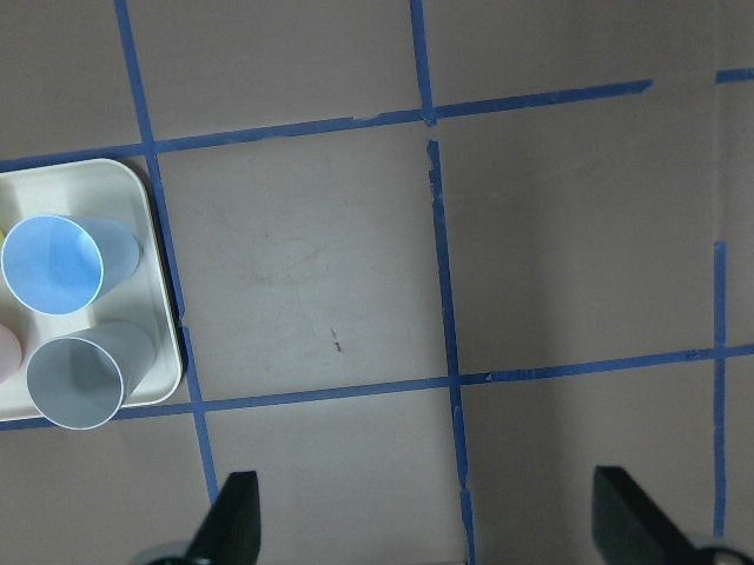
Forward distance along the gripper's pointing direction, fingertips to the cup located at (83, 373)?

31.2 cm.

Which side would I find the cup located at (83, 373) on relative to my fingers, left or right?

left

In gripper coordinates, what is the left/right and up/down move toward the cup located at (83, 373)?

Left: 27.5 cm, down: 5.6 cm.

